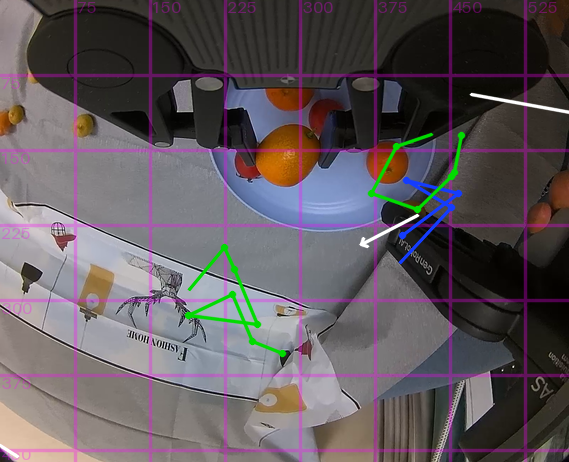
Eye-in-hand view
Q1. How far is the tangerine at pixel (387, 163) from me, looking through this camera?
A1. 204 mm

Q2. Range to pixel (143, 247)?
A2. 381 mm

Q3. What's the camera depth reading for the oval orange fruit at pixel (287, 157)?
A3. 120 mm

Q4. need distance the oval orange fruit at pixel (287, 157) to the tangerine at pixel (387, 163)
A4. 119 mm

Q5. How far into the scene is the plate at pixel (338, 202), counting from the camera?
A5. 269 mm

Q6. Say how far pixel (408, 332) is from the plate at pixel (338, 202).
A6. 166 mm

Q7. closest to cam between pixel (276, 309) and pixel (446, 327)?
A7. Pixel (446, 327)

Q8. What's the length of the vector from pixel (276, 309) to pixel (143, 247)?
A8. 257 mm

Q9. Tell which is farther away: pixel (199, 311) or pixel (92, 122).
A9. Pixel (199, 311)

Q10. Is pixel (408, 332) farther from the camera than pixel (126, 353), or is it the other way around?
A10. Pixel (126, 353)

